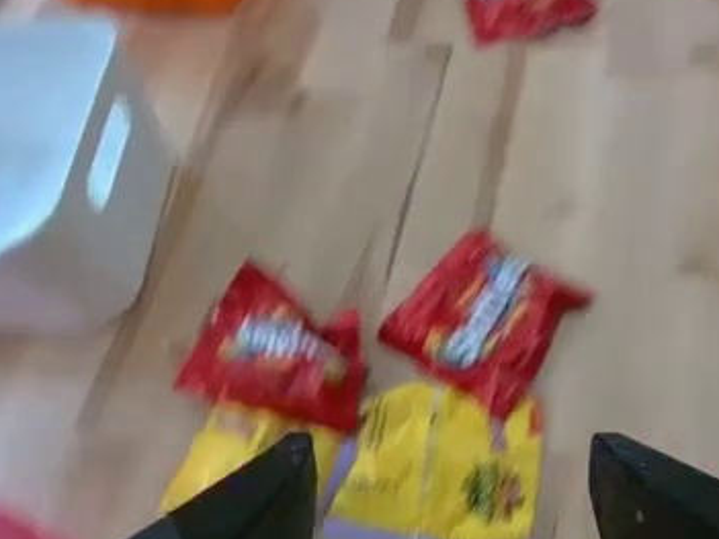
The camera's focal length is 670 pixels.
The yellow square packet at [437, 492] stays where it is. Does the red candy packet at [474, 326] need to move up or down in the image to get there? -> down
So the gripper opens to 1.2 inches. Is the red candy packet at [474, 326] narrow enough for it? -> no
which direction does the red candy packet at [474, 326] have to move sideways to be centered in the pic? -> left
